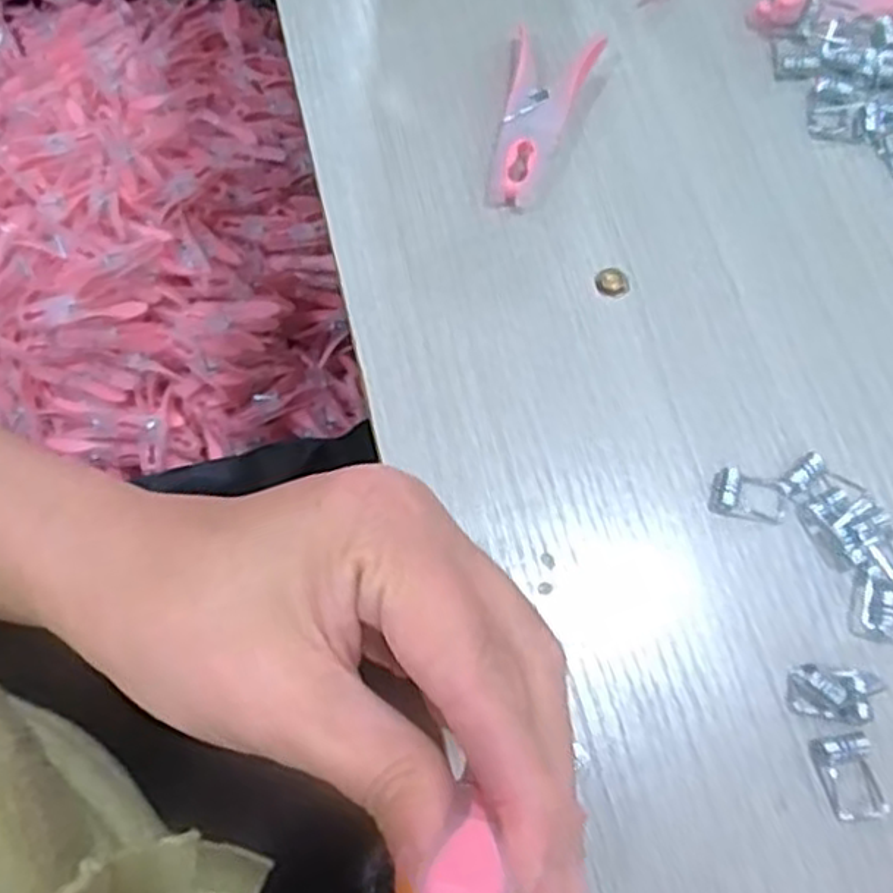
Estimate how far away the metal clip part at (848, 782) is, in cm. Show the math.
Edge pixels: (835, 735), (861, 821)
Real size ≈ 2.6 cm
Apparent size = √((861 - 835)² + (821 - 735)²) = 90 px
Focal length ≈ 900 px
Distance from the camera = focal length × real size / apparent size = 900 × 2.6 / 90 = 26.0 cm
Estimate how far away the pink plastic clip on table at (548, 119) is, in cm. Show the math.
Edge pixels: (527, 32), (495, 206)
Real size ≈ 6.7 cm
Apparent size = √((527 - 495)² + (206 - 32)²) = 177 px
Distance from the camera = focal length × real size / apparent size = 900 × 6.7 / 177 = 34.1 cm
